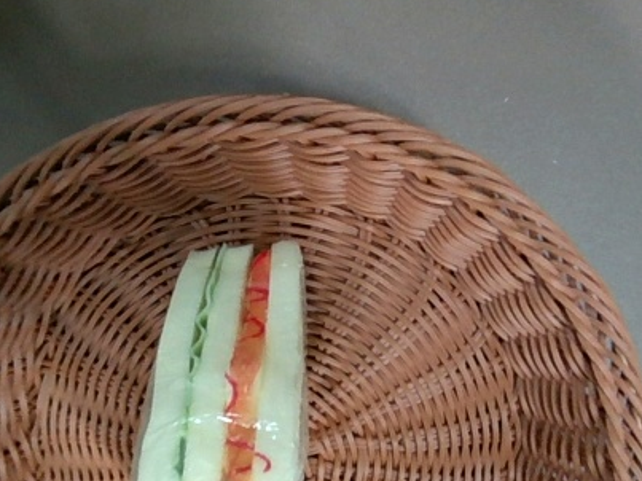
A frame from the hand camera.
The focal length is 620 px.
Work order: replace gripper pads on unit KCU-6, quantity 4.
Prompt: Who's closer to the camera, the basket at [483, 378] or the sandwich at [225, 443]?
Response: The sandwich sits closer.

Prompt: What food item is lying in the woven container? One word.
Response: Sandwich

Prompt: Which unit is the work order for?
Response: KCU-6

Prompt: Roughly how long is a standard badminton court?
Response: About 13.4 metres

Prompt: what depth is the point at [620, 422] at
Response: Around 214 millimetres.

Prompt: How much distance separates the camera from the point at [207, 437]?
Response: The point at [207, 437] sits about 192 millimetres away.

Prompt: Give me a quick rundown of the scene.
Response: A round brown wicker basket sits on a plain grey surface, partly cut off by the frame. Inside it is a wrapped sandwich with pale bread and green and orange-red filling layers. Nothing else is in the basket as far as the view shows.

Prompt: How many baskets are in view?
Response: There is one basket.

